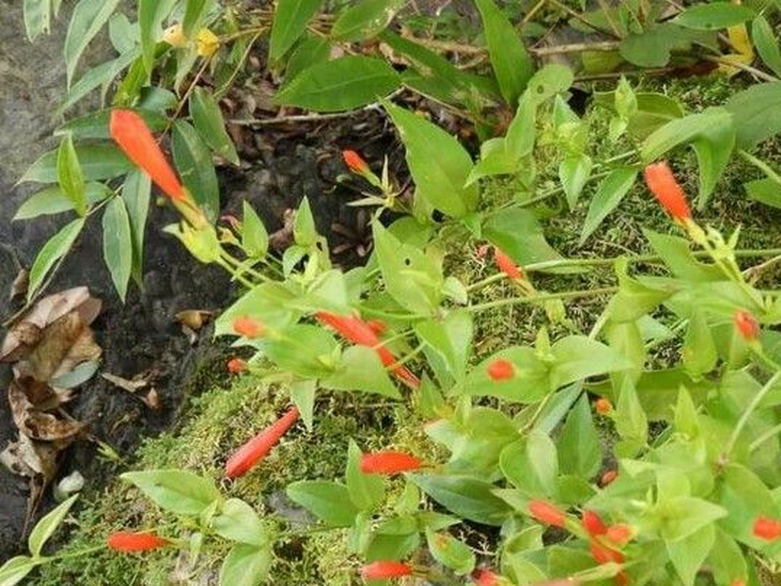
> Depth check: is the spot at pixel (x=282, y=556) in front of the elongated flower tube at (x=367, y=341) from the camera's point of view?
No.
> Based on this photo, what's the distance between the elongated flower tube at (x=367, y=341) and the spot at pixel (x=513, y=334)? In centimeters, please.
29.9 centimeters.
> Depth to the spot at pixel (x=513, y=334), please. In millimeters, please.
1076 millimeters.
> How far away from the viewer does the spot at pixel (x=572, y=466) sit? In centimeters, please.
86.1 centimeters.
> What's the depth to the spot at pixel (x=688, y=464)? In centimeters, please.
70.8 centimeters.
